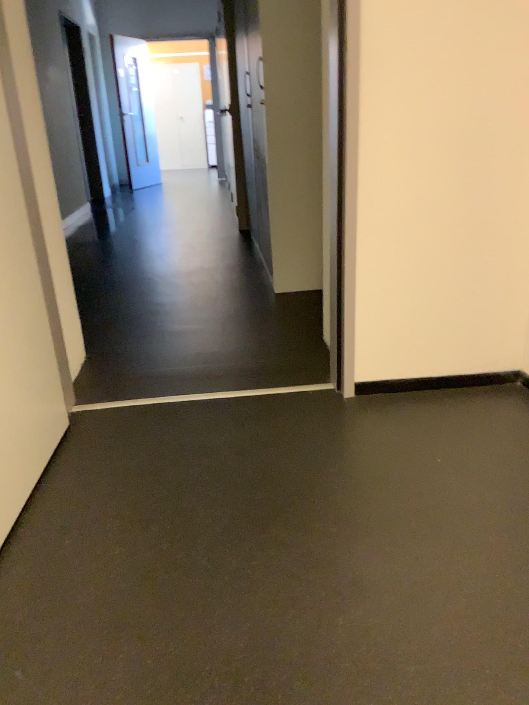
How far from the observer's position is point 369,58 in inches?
62.7

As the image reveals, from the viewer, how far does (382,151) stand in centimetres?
169

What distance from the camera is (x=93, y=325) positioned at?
2.78 m

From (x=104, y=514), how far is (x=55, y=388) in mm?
528

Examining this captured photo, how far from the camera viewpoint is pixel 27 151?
1.62 meters

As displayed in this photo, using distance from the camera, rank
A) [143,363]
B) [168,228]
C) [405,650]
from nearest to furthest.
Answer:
[405,650] < [143,363] < [168,228]

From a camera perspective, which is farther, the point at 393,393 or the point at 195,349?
the point at 195,349

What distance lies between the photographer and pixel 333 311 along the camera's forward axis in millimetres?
2141

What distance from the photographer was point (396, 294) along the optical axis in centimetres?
185

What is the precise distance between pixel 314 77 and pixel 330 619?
8.26 ft

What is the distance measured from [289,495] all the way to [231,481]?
0.16m

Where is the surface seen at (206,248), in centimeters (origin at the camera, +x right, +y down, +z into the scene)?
(-41, -69, 418)

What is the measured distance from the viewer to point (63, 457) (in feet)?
5.49

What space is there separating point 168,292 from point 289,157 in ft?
3.21

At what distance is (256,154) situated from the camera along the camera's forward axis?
117 inches

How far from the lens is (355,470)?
1537 millimetres

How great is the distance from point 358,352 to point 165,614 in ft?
3.46

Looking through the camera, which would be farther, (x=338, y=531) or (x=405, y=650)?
(x=338, y=531)

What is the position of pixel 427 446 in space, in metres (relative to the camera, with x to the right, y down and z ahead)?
(0.46, 0.28, 1.63)

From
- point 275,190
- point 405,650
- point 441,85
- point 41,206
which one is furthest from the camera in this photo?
point 275,190

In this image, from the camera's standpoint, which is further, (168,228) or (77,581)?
(168,228)

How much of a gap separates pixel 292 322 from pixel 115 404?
3.35ft

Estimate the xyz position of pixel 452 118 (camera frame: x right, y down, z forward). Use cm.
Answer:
(54, -65, 167)
